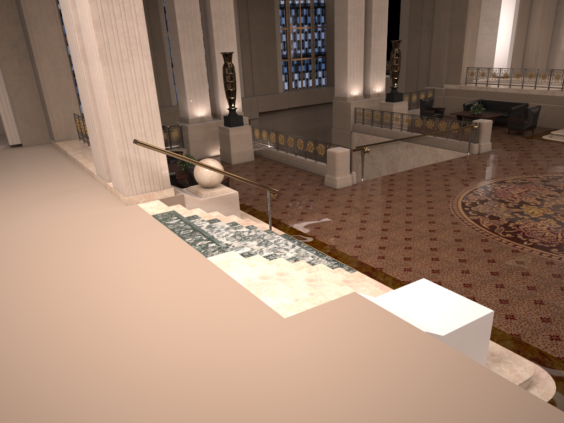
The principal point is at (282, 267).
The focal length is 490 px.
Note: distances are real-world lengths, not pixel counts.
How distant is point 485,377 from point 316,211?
21.2ft

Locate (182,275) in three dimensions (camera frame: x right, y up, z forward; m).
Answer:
(-1.01, -0.08, 4.92)

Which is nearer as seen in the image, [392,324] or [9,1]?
[392,324]

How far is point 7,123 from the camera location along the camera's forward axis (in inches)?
452

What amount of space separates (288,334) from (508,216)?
6.43 metres

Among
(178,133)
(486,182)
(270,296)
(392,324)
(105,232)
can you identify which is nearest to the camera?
(392,324)

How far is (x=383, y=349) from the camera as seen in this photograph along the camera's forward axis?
3.60 metres

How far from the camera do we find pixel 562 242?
7.53 m

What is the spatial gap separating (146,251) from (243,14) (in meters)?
18.2

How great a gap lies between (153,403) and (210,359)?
0.56 meters

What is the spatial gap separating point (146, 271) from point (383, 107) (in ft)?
43.0

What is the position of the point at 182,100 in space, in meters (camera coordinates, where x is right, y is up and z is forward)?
(-2.83, 4.75, 13.83)

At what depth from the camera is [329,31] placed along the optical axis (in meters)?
23.3

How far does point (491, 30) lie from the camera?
22.4m

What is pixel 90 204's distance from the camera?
7.27 metres

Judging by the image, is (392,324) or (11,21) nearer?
(392,324)

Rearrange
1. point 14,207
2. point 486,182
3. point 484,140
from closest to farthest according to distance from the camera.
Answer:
point 14,207, point 486,182, point 484,140

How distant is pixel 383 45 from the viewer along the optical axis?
1658cm

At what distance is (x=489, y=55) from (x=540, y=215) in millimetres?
17575

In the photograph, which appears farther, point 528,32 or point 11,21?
point 528,32

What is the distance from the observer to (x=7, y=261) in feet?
17.9

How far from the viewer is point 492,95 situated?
1699 cm

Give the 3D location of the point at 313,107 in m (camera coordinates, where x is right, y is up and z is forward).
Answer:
(1.58, 7.95, 24.19)
